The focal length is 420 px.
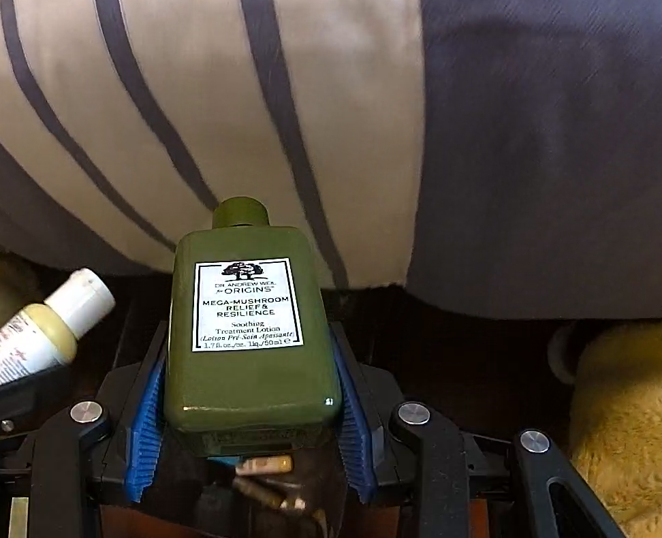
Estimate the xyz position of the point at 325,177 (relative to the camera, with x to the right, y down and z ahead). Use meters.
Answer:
(-0.002, -0.035, 0.159)

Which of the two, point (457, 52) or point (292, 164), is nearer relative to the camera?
point (457, 52)

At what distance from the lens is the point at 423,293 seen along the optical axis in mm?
272

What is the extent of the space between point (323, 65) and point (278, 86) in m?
0.017

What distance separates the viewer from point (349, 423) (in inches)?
3.45

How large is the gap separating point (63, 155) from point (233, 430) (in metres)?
0.158

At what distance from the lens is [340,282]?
27.8 cm

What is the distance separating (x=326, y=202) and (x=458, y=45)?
0.089 m

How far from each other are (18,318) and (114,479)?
123 millimetres

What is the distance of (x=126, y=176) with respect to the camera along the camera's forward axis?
0.579 feet

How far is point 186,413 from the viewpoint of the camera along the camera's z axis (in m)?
0.083

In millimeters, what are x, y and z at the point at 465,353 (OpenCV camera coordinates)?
(167, 103, 492)

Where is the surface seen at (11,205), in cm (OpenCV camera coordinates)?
(-21.0, -4.0, 21.8)

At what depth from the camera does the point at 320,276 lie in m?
0.271

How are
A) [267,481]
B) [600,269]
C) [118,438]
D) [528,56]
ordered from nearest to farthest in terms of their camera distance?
1. [118,438]
2. [528,56]
3. [600,269]
4. [267,481]

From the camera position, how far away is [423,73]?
0.112m

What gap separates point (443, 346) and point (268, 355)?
1.428ft

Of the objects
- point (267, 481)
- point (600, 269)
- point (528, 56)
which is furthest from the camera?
point (267, 481)

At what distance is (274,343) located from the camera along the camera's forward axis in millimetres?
97

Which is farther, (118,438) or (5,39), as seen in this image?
(5,39)

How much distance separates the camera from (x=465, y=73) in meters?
0.110

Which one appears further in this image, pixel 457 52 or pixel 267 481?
pixel 267 481

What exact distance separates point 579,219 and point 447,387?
0.364m
